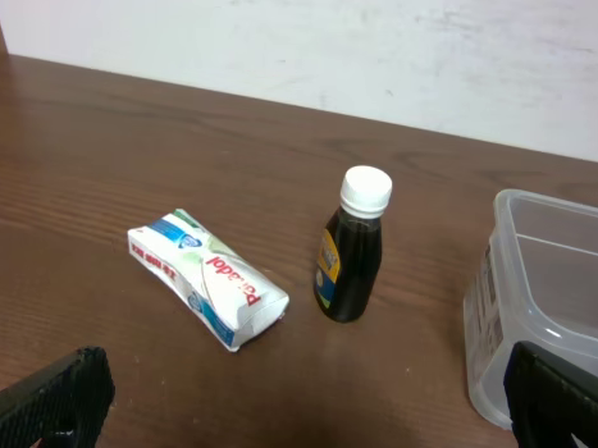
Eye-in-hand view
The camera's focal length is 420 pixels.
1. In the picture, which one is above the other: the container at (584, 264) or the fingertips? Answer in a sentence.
The container at (584, 264) appears above the fingertips in the picture.
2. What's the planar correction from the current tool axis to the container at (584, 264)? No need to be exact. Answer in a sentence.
Move the gripper 21 centimetres right and 9 centimetres down.
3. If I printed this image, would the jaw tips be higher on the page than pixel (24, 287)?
No.
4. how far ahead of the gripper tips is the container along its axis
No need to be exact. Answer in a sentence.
That'd be 18 centimetres.
